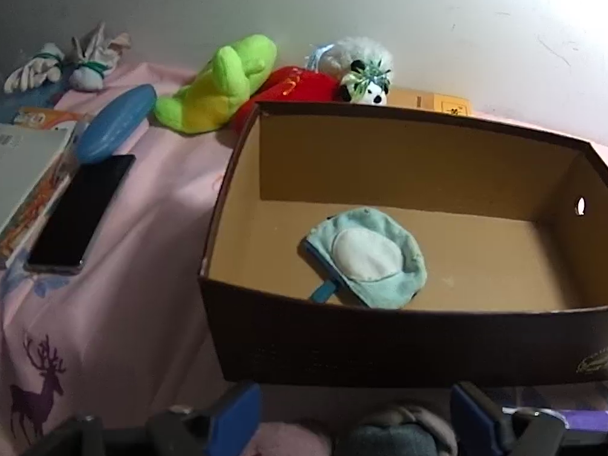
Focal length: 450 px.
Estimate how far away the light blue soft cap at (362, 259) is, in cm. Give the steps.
Real size ≈ 8.3 cm
Edge pixels: (322, 264), (421, 253)
Size in pixels = √((421 − 322)² + (264 − 253)²) = 100 px
Depth = focal length × real size / size in pixels = 450 × 8.3 / 100 = 37.4 cm
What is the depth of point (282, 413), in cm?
29.6
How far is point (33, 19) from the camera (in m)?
0.56
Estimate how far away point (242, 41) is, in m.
0.53
